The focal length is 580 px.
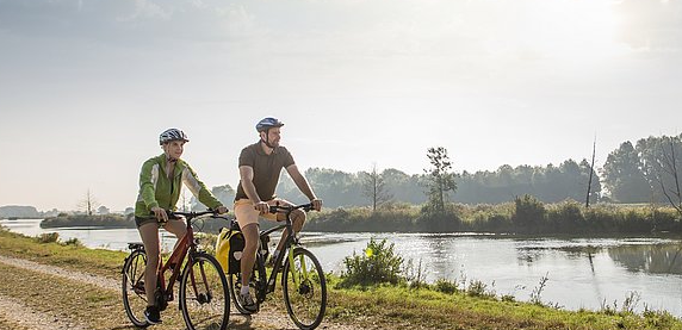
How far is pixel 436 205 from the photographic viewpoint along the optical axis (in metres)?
50.7

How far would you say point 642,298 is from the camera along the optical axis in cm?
1252

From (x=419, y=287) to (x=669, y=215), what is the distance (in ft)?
98.3

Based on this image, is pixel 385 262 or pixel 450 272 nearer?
pixel 385 262

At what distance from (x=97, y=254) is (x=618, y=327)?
58.5 ft

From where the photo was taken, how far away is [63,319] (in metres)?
8.31

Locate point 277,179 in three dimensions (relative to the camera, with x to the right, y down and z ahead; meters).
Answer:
(-0.74, 0.18, 7.01)

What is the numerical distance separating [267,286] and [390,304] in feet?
6.63

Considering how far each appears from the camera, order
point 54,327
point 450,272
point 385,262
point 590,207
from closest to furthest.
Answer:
1. point 54,327
2. point 385,262
3. point 450,272
4. point 590,207

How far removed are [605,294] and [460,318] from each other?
25.3 ft

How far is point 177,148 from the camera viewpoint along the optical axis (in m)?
6.97

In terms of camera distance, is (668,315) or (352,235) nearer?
(668,315)

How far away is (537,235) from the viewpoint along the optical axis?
1468 inches

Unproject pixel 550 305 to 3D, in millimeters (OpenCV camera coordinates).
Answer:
(3954, 2660, 10570)

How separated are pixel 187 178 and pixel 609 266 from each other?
54.0 feet

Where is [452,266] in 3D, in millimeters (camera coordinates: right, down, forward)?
(4015, 3645, 20457)

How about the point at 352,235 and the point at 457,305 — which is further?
the point at 352,235

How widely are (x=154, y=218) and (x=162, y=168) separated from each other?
1.92 ft

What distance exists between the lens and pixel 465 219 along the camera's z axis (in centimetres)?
4640

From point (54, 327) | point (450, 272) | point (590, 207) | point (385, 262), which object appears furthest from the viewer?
point (590, 207)

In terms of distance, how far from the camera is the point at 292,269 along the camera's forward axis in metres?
6.98

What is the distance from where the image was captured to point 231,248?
707 cm

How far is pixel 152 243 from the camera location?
696 centimetres
